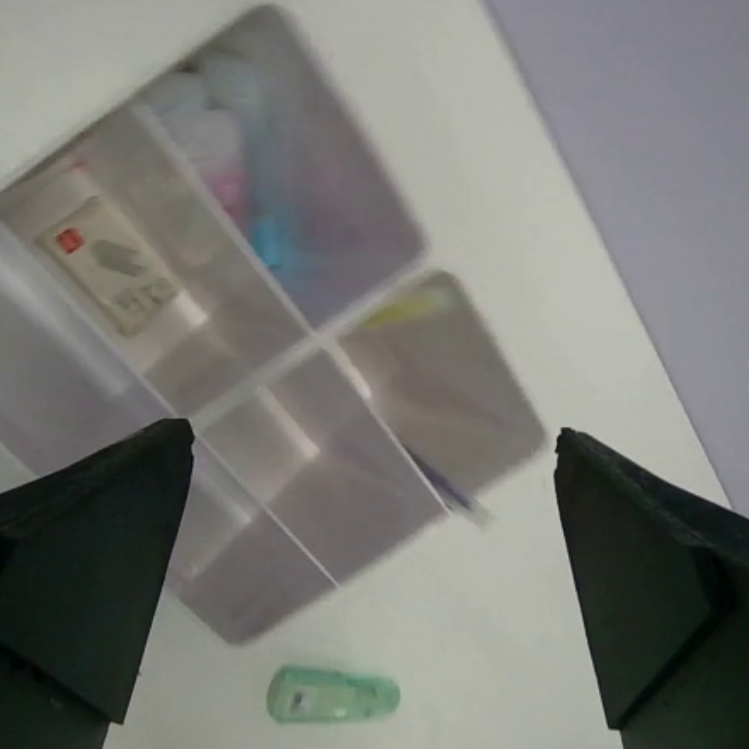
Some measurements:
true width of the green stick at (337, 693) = 0.031 meters
